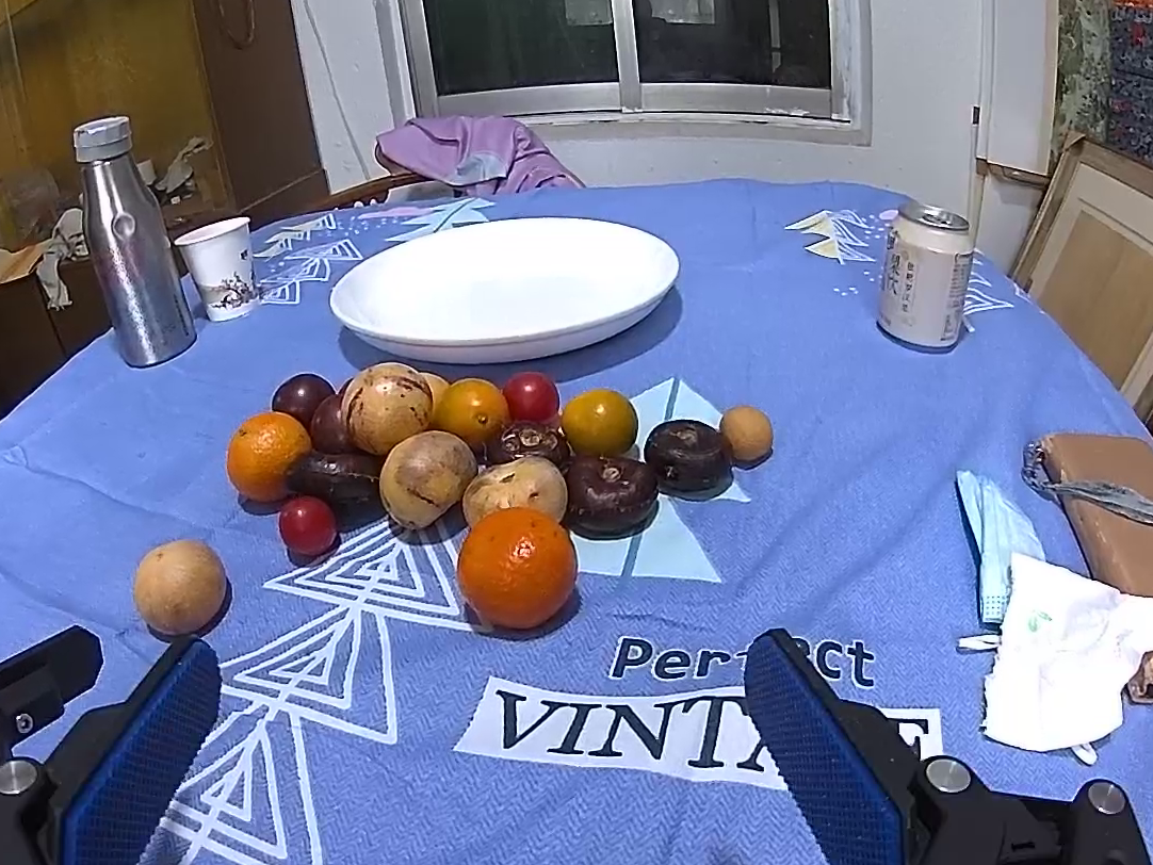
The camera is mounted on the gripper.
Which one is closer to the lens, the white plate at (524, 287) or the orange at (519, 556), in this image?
the orange
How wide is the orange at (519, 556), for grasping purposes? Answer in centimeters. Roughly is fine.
4cm
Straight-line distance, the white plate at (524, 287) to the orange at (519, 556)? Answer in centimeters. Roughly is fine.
33cm
